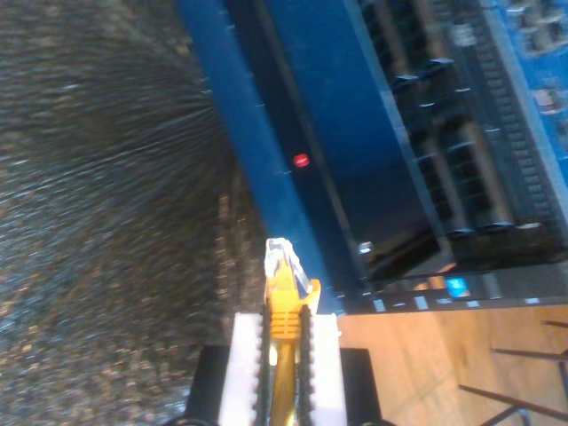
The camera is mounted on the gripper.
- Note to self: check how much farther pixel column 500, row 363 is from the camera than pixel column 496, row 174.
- 59.6in.
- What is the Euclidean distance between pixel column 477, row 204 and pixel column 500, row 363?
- 66.7in.
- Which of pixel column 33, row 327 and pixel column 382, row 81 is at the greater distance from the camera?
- Pixel column 382, row 81.
